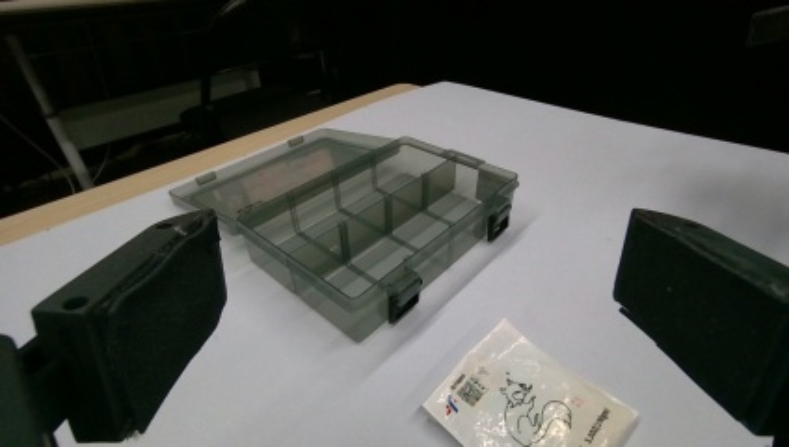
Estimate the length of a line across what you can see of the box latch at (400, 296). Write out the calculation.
True span ≈ 2.8 cm
Edges: (389, 306), (421, 278)
Apparent span = √((421 − 389)² + (306 − 278)²) = 43 px
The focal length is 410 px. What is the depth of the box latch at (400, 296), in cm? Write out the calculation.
Distance from the camera = focal length × true span ÷ apparent span = 410 × 2.8 ÷ 43 = 26.7 cm
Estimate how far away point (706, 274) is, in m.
0.071
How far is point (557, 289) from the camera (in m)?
0.288
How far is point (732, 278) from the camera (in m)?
0.066
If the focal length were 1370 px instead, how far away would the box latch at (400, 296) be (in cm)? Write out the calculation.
Distance from the camera = focal length × true span ÷ apparent span = 1370 × 2.8 ÷ 43 = 89.2 cm
